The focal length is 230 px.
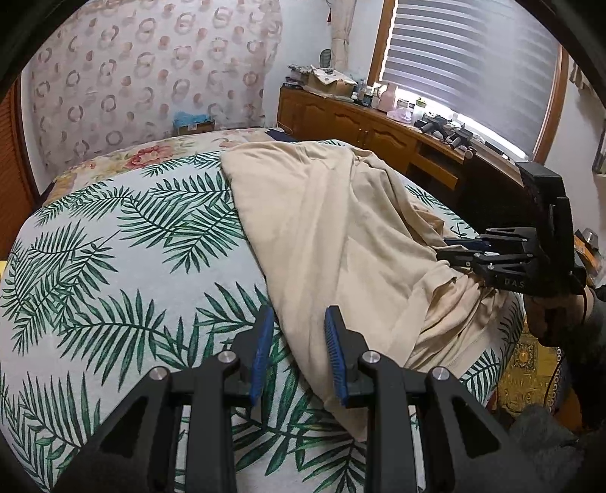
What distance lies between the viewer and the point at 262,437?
10.0 centimetres

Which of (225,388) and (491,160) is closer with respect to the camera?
(225,388)

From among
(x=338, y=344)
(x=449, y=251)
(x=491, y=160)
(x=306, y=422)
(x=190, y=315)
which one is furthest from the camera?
(x=491, y=160)

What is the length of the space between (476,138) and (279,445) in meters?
1.662

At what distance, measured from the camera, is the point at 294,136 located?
1955mm

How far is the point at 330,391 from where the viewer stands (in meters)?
0.111

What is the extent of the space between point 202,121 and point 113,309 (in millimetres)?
1881

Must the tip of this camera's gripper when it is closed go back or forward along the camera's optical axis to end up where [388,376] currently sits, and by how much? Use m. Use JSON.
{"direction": "back", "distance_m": 0.063}

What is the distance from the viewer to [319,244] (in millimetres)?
184

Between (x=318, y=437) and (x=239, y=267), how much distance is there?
0.458ft

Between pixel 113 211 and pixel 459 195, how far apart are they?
912mm

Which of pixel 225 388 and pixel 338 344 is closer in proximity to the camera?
pixel 225 388

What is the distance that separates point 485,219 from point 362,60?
5.693ft

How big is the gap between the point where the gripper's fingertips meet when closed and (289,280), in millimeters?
39

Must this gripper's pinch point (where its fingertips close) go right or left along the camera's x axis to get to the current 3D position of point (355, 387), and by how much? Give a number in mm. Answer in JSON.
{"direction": "right", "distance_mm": 19}

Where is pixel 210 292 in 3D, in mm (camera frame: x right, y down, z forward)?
(-69, 30, 165)

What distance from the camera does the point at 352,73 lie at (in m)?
1.549

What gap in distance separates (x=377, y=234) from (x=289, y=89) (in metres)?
2.147

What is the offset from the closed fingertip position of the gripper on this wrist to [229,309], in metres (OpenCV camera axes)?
(-0.051, 0.006, 0.028)

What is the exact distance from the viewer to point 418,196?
0.347 m

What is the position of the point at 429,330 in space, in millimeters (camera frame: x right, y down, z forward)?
(93, 57, 144)

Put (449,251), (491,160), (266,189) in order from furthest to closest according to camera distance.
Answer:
(491,160), (266,189), (449,251)

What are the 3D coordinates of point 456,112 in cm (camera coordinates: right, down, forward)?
(108.4, -98.1, 114.2)

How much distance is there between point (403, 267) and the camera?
18.2 centimetres

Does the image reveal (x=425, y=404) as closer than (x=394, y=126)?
Yes

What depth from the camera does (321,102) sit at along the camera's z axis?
1526 mm

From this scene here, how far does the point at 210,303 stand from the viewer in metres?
0.159
